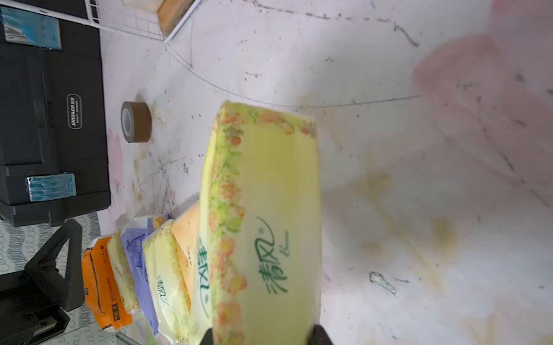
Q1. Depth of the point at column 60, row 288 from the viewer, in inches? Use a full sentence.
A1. Looking through the camera, the point at column 60, row 288 is about 9.6 in away.

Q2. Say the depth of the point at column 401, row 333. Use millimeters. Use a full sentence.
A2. Seen from the camera, the point at column 401, row 333 lies at a depth of 165 mm.

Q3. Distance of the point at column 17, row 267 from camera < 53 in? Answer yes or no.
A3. Yes

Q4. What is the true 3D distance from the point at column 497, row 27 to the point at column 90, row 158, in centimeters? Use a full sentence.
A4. The point at column 497, row 27 and the point at column 90, row 158 sit about 63.0 cm from each other.

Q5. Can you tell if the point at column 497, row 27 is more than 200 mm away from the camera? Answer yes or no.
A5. No

